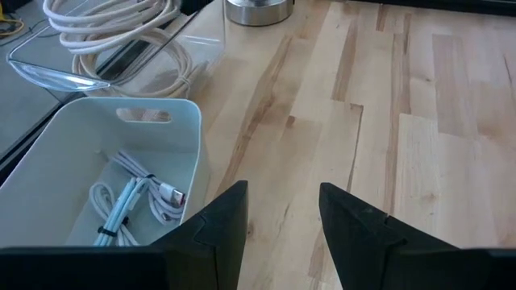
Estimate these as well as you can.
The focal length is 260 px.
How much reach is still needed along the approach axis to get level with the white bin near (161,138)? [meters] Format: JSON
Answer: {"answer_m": 0.187}
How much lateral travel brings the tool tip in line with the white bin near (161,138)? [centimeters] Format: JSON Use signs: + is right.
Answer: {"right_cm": -12.4}
